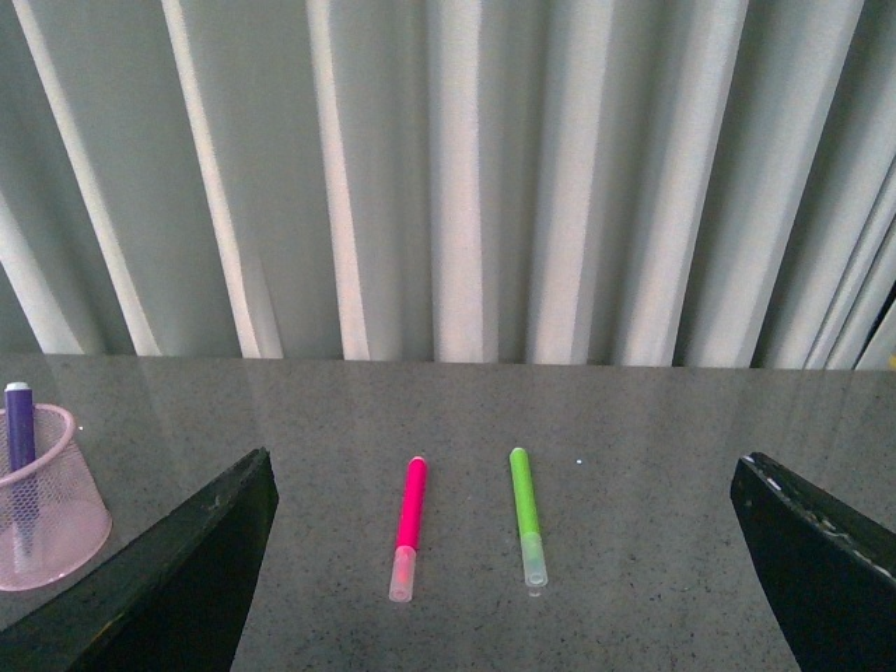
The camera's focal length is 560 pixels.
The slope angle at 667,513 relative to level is 0°.
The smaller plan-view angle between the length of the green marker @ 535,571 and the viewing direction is 1°.
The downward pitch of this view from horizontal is 28°.
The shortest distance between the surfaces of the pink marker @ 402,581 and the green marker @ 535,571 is 7.2cm.
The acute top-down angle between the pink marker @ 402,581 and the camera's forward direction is 3°.
